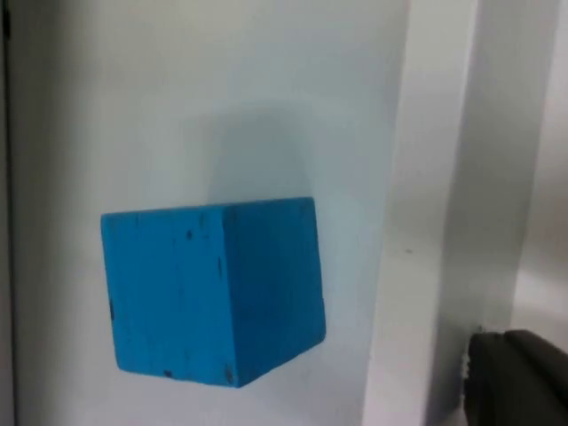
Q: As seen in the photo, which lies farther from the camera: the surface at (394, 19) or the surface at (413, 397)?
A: The surface at (394, 19)
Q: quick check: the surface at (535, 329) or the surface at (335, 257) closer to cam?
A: The surface at (535, 329)
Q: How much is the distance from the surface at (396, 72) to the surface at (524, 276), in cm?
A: 7 centimeters
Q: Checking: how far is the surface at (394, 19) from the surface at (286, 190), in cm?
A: 7 centimeters
